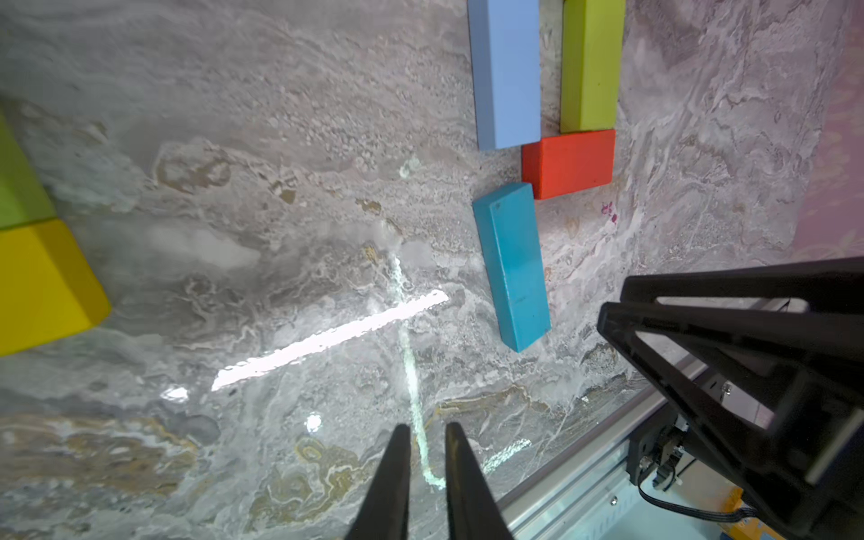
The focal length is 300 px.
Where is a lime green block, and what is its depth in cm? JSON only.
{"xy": [592, 17], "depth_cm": 15.0}
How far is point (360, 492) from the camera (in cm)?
17.0
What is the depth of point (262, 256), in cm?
11.9
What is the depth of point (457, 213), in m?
0.158
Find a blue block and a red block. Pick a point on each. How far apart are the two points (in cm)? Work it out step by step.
Blue block: pixel (505, 216), depth ≈ 15.4 cm
Red block: pixel (568, 162), depth ≈ 16.5 cm
Difference across the image ≈ 4.8 cm
Depth difference = 16.5 − 15.4 = 1.1 cm
Straight-line distance = √(difference across the image² + depth difference²) = √(4.8² + 1.1²) = 4.9 cm
